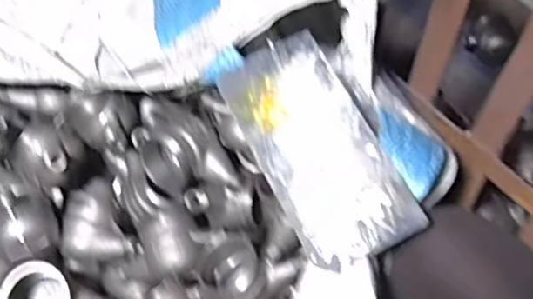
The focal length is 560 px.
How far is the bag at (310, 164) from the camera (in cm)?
58.8
